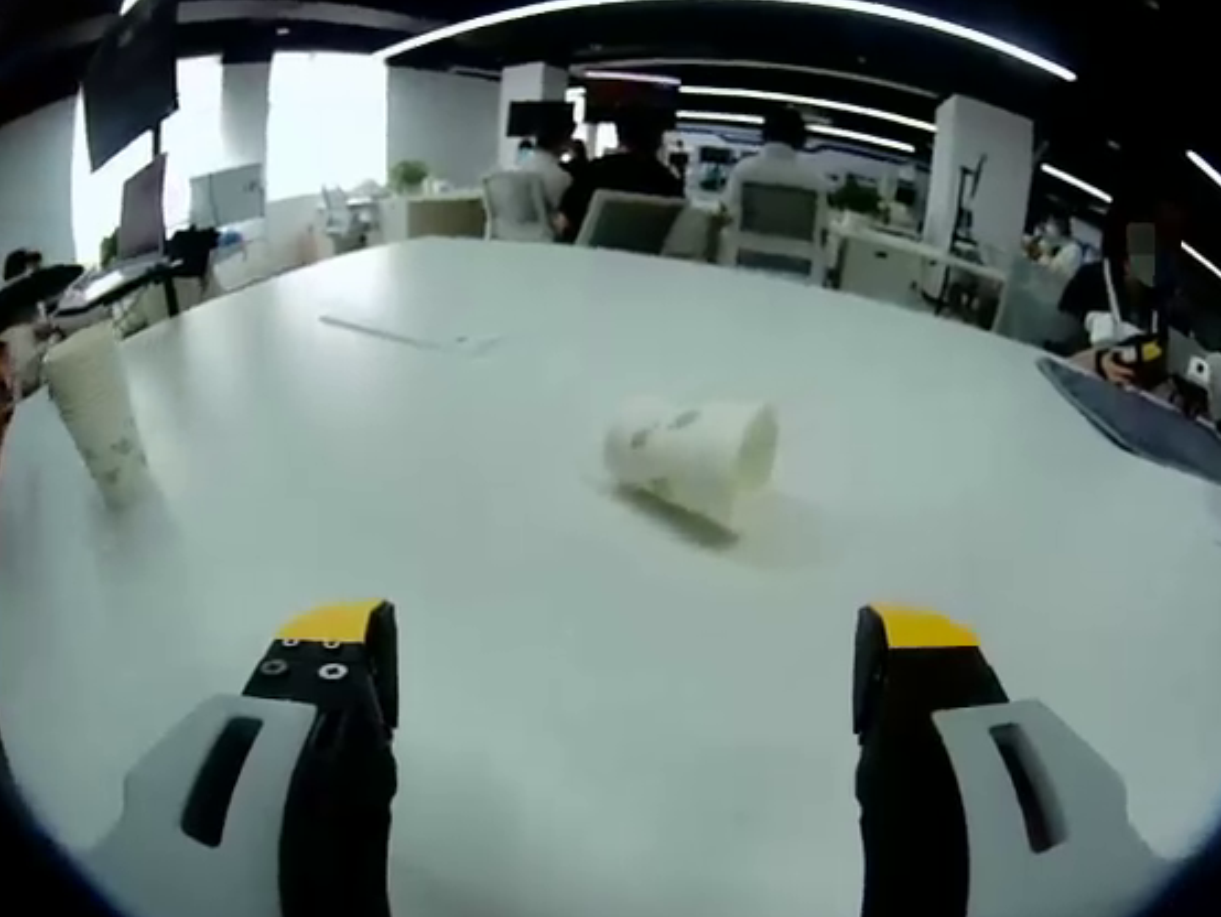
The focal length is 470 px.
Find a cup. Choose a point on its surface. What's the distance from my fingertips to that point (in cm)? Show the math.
Where the fingertips would meet: at (659, 591), depth ≈ 12.8 cm
Cup: at (697, 459), depth ≈ 24.0 cm
Ahead = object depth − fingertip depth = 24.0 − 12.8 = 11.2 cm
Right of the fingertips ≈ 2.9 cm
Down from the fingertips ≈ -2.5 cm
Straight-line distance = √(ahead² + right² + down²) = √(11.2² + 2.9² + (-2.5)²) = 11.8 cm
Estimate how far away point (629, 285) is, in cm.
74.7
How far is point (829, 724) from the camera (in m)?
0.148
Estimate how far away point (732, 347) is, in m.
0.520
